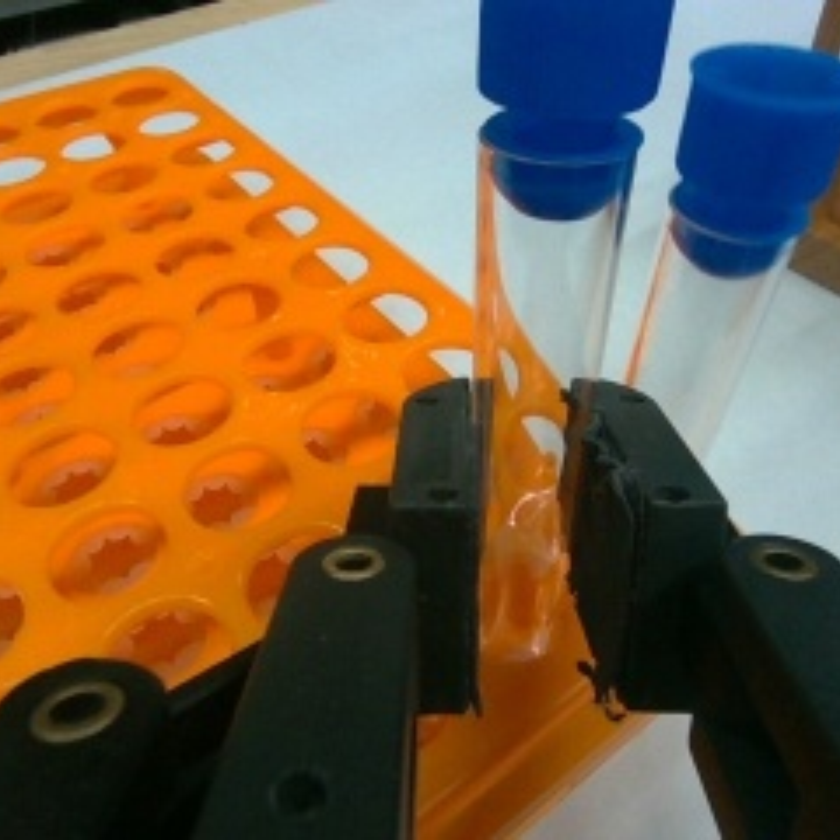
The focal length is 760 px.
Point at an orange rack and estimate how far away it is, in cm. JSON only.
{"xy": [99, 341], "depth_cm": 15.4}
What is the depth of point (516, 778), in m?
0.095
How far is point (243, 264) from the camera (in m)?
0.172
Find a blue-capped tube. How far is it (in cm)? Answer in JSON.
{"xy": [778, 96], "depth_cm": 6.6}
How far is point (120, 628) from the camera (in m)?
0.110
